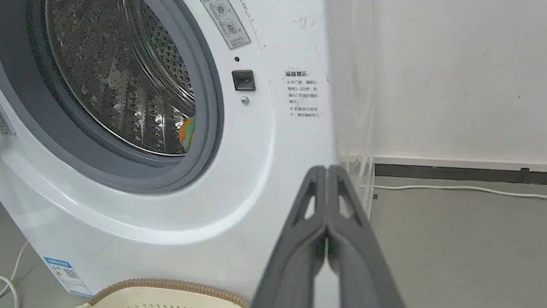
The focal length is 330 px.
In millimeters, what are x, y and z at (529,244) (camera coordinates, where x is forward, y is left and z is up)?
(640, -562, -200)

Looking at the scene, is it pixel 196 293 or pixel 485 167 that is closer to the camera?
pixel 196 293

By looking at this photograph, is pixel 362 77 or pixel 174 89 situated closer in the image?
pixel 362 77

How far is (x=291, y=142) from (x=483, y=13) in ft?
1.980

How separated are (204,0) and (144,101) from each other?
34.1cm

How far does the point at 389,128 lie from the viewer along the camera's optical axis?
862 millimetres

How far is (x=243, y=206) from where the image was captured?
1.425 ft

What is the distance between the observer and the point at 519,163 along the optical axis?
76.6 centimetres

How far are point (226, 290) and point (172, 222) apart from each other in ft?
0.456

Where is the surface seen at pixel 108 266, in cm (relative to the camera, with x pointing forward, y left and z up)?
(61.9, 29.1, -20.0)

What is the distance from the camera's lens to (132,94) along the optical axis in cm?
60.7

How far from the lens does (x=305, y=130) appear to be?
13.01 inches

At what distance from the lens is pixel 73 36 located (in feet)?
1.762

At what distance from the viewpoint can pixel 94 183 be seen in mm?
537

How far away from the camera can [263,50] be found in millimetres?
304

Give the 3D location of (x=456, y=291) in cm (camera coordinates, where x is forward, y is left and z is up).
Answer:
(59.6, -35.9, -27.2)

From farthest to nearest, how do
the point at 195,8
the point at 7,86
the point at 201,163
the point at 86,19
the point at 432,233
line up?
the point at 432,233 > the point at 86,19 > the point at 7,86 > the point at 201,163 > the point at 195,8

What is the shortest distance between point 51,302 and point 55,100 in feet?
1.659

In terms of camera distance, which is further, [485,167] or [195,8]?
[485,167]

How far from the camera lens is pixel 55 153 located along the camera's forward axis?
0.527m

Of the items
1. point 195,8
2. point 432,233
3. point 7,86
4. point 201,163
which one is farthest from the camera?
point 432,233

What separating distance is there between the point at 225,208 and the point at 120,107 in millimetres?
285

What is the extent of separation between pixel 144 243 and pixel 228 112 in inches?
11.28
